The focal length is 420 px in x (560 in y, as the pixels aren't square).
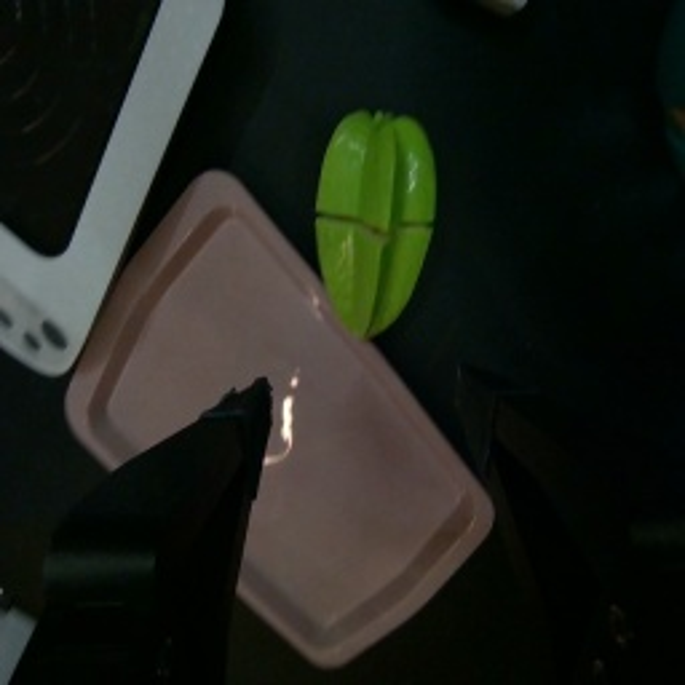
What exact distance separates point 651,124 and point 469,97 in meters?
0.08

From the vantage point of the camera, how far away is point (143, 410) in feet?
0.74

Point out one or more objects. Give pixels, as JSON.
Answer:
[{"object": "squash", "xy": [383, 215]}]

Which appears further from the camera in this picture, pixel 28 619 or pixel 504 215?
pixel 28 619

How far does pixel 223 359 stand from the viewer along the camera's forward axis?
0.21 m

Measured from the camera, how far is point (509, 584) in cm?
24.2

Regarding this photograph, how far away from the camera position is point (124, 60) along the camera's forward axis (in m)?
0.14

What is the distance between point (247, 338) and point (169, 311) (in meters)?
0.04

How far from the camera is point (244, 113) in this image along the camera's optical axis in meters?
0.18

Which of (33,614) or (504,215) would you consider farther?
(33,614)

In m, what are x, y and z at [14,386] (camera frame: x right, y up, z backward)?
(-0.180, -0.019, -0.227)

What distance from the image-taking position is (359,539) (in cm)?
24.0

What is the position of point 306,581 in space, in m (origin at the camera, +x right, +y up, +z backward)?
(-0.023, -0.108, -0.251)

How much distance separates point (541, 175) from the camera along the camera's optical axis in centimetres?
18.4

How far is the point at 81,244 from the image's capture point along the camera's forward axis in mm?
163

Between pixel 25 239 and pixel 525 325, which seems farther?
pixel 525 325

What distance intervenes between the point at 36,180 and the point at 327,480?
166 millimetres

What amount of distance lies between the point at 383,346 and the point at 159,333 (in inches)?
4.48
